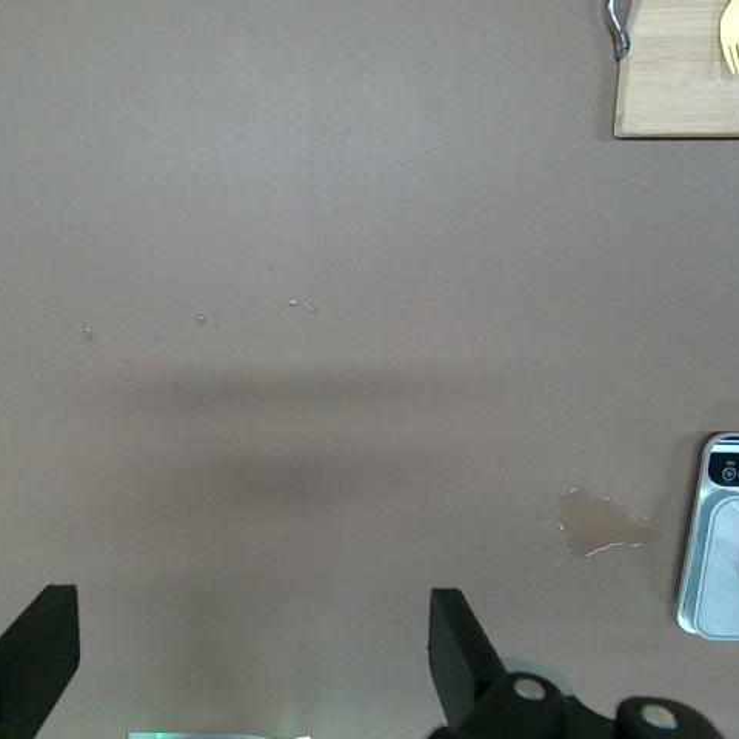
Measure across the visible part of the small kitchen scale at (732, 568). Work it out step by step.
Real size: about 19.7 cm
Opposite edges: (729, 434), (729, 639)
Size in pixels = 639 - 434 = 205 px
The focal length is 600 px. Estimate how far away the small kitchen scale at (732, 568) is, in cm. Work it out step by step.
Depth = focal length * real size / size in pixels = 600 * 19.7 / 205 = 57.7 cm
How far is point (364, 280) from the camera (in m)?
0.52
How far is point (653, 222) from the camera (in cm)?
50.9
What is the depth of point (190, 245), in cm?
52.0
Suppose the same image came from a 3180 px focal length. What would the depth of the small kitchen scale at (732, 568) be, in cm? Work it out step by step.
Depth = focal length * real size / size in pixels = 3180 * 19.7 / 205 = 305.6 cm
